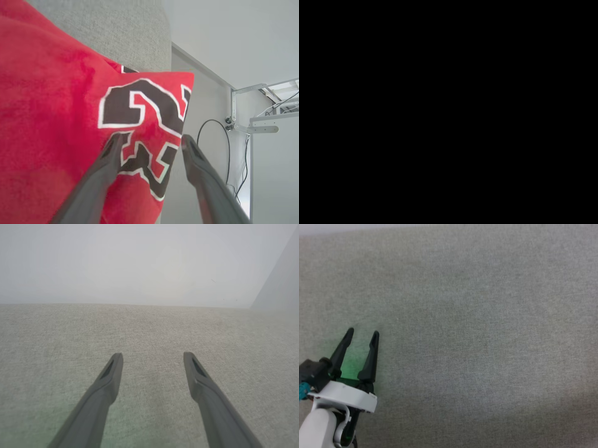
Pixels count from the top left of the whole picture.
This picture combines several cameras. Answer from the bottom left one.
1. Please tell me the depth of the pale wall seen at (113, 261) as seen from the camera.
40.7 cm
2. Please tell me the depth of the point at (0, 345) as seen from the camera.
18.0 cm
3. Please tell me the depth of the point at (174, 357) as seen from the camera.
19.3 cm
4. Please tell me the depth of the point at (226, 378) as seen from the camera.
17.4 cm
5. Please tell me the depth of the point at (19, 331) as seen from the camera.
20.4 cm
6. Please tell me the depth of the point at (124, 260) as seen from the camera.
41.3 cm
